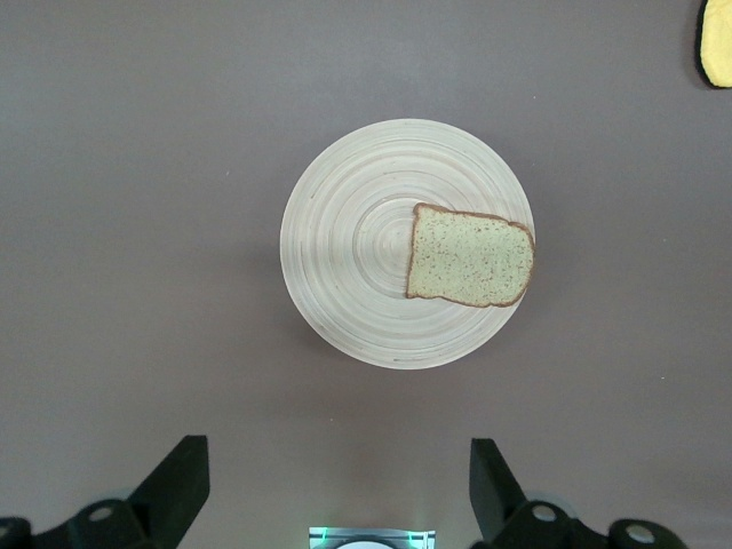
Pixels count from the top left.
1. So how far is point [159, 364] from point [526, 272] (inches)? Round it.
19
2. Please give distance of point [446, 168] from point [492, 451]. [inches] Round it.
16
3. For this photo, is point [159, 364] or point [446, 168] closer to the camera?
point [446, 168]
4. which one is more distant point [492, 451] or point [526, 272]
point [526, 272]
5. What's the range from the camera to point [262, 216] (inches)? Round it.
22
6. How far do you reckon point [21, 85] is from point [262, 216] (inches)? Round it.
12
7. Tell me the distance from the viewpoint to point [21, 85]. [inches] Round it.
20
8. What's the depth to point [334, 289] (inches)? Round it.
22
